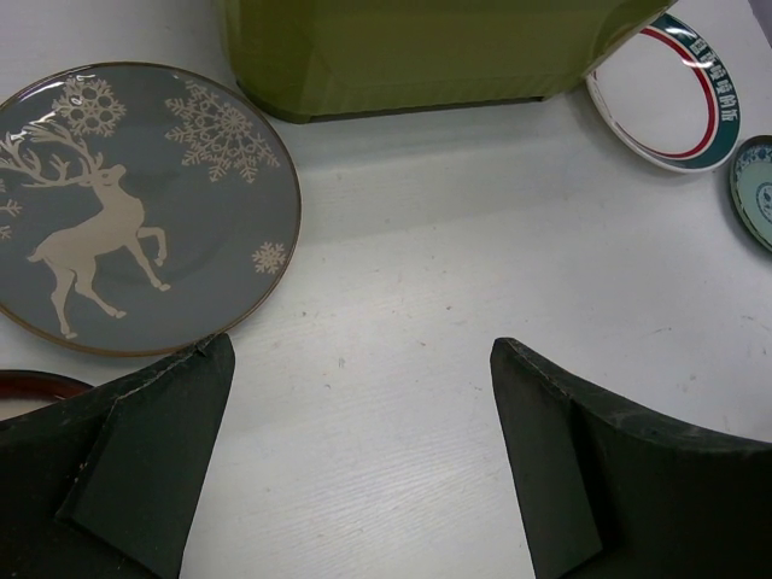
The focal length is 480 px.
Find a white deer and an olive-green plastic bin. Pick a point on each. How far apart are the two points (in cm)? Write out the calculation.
White deer: at (70, 250), depth ≈ 31.0 cm
Olive-green plastic bin: at (309, 59), depth ≈ 30.0 cm
Gap across the image ≈ 20.0 cm
Depth gap = 31.0 − 30.0 = 1.0 cm
Distance = √(gap across the image² + depth gap²) = √(20.0² + 1.0²) = 20.0 cm
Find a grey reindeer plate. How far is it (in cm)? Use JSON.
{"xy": [151, 193], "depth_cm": 33.7}
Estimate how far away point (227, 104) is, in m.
0.360
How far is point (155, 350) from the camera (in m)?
0.302
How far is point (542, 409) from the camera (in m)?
0.103
